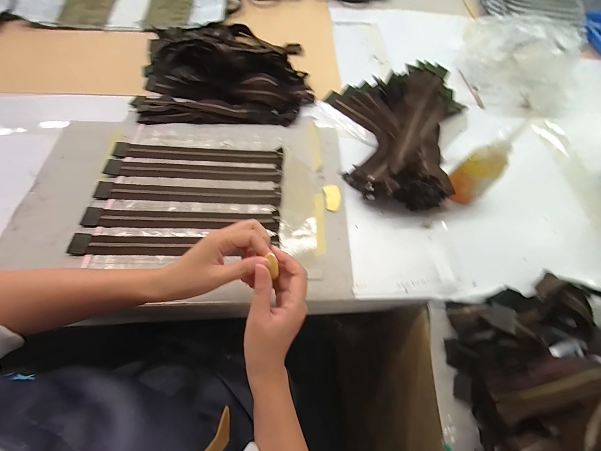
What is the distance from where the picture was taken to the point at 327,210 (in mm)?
461

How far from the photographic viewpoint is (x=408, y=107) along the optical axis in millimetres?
531

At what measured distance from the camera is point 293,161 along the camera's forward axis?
51.1 cm

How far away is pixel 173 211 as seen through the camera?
0.446 m

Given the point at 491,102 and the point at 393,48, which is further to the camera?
the point at 393,48

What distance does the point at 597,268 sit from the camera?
45.4 centimetres

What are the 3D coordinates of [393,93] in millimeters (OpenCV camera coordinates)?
(201, -285, 567)

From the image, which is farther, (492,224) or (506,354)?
(492,224)

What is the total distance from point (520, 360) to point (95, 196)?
677mm

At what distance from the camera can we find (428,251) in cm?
44.0

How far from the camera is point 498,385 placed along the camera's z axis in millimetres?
319

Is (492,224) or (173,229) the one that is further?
(492,224)

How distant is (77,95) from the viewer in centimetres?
54.5

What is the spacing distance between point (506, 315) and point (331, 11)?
2.769 ft

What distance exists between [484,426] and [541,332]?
5.87 inches

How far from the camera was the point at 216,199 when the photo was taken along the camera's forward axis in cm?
45.9

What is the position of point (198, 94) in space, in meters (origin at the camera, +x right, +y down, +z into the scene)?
(-0.217, -0.278, 0.554)

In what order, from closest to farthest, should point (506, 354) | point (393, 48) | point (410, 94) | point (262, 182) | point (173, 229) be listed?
1. point (506, 354)
2. point (173, 229)
3. point (262, 182)
4. point (410, 94)
5. point (393, 48)

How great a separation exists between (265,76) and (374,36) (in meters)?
0.458

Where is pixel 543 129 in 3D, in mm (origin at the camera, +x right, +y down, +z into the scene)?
(536, -213, 578)

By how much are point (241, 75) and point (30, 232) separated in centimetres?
46.1

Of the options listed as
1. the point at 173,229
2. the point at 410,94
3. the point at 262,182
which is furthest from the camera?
the point at 410,94

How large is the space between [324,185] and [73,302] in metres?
0.391
